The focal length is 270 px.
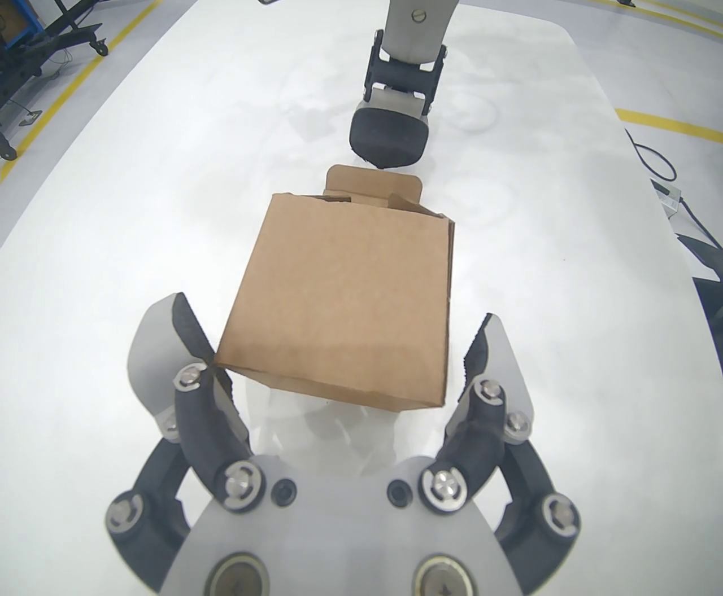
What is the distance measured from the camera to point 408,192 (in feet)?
0.662

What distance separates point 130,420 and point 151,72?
40.0 centimetres

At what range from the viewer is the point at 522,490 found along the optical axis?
0.224 ft

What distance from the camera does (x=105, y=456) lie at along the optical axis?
15.0 centimetres

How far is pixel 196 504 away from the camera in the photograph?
0.141m

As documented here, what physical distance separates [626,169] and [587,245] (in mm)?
128

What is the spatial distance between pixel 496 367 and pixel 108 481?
0.698ft

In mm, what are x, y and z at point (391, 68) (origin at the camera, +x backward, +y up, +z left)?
(-178, 161, -32)

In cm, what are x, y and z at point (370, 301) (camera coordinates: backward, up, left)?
(-10.0, 0.0, -0.9)

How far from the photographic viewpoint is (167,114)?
0.273m

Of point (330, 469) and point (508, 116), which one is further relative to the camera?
point (508, 116)

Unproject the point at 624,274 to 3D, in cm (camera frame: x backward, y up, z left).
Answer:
(-20.1, 2.2, -22.2)

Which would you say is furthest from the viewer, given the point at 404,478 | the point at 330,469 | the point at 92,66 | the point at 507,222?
the point at 92,66

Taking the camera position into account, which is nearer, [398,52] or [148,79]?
[398,52]

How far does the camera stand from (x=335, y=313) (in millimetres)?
99

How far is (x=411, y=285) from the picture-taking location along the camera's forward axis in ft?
0.340

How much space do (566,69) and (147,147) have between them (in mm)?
515

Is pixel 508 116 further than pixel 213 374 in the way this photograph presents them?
Yes

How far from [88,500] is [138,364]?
0.472 ft

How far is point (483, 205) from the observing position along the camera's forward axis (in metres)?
0.227

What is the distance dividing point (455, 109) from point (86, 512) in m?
0.443

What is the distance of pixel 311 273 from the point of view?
0.106 meters

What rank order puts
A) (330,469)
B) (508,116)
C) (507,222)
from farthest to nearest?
(508,116), (507,222), (330,469)
